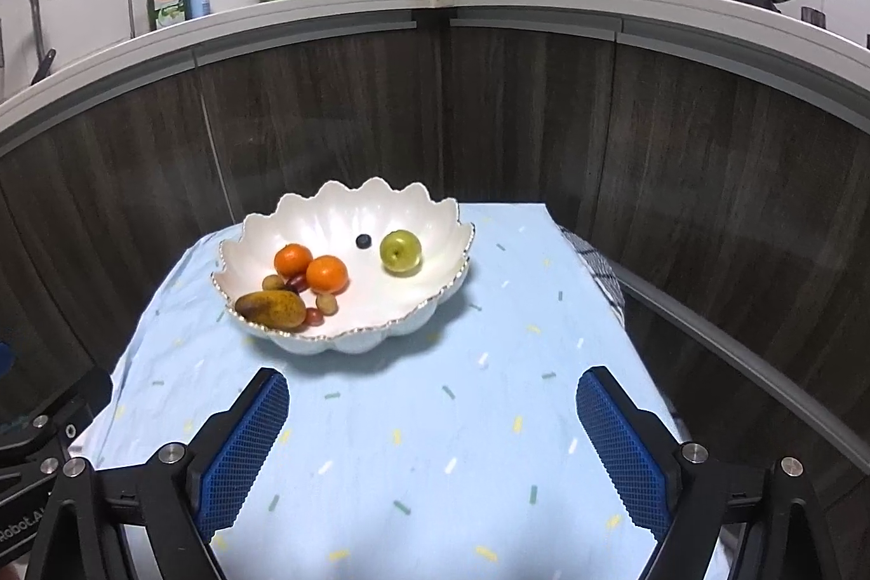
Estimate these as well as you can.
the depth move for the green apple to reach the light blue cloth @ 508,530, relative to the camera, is closer
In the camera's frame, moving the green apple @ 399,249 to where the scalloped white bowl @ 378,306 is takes 2.1 centimetres left, 6.1 centimetres down and 1.9 centimetres back.
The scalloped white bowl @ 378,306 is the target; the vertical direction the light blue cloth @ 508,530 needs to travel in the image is up.
